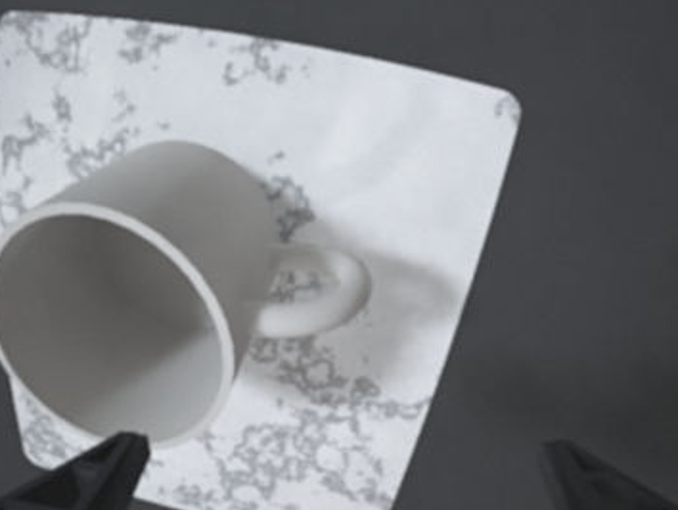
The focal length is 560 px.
more distant of the mug at 135,307 / pixel 316,470	pixel 316,470
more distant of pixel 117,177 / pixel 140,363	pixel 140,363
more distant of pixel 443,208 / pixel 196,246	pixel 443,208
pixel 23,45 depth value	8 inches
pixel 10,31 depth estimate	7 inches
real distance pixel 140,363 to pixel 443,208	5 inches
